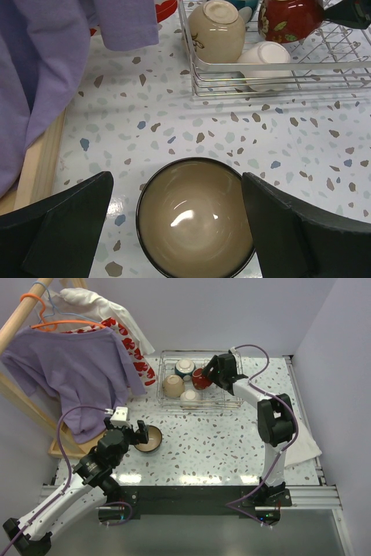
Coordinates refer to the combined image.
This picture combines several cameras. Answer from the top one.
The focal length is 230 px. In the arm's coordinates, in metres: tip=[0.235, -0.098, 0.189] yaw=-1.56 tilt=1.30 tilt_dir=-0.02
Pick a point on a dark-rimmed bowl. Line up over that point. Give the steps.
Dark-rimmed bowl: at (196, 217)
Going straight down, the gripper lands at: (168, 209)
Gap right in the picture ≈ 0.035 m
Gap up in the picture ≈ -0.006 m
Picture right, in the arm's axes = (cos(yaw), sin(yaw)) = (cos(-1.56), sin(-1.56)) = (0.011, -1.000)
Picture up, in the arm's axes = (-sin(yaw), cos(yaw)) = (1.000, 0.011)
Move = gap right * picture right + gap up * picture up = 0.035 * (0.011, -1.000) + (-0.006) * (1.000, 0.011) = (-0.006, -0.035) m
Goal = tip + move = (0.235, -0.098) + (-0.006, -0.035) = (0.229, -0.133) m
Length of the move = sqrt((-0.006)^2 + (-0.035)^2) = 0.036 m
Already lined up (within 0.02 m)? 0.036 >= 0.02, so no
